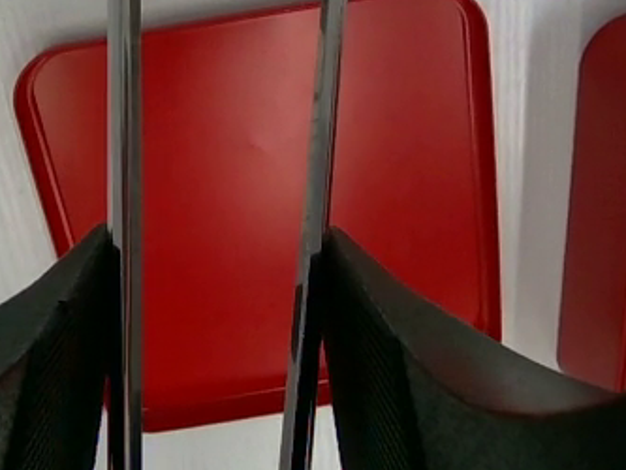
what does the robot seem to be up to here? maybe reaching for something flat
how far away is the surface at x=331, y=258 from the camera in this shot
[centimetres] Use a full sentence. The camera depth at the surface at x=331, y=258 is 13cm.
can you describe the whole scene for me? a flat red piece with rounded corners and a raised rim lies on a pale surface, under the open fingers of a gripper. part of another red thing shows at the right edge. the gripper has thin metallic strips and dark, ridged parts on both sides.
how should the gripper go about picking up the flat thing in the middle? grip it gently by its raised rim, since the middle is flat and smooth.
